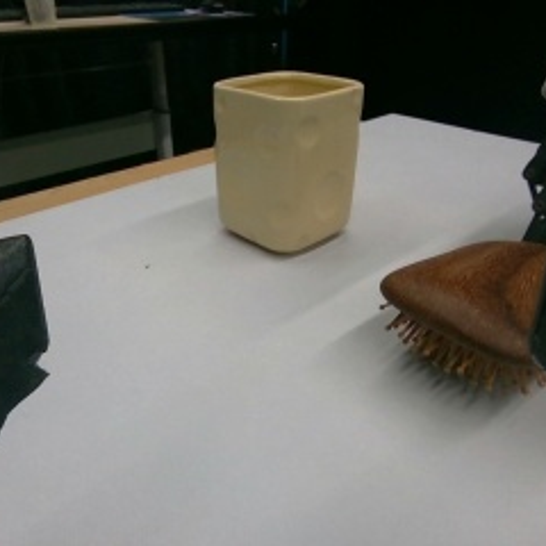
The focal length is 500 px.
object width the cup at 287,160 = 97 mm
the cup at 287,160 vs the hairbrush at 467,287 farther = the cup
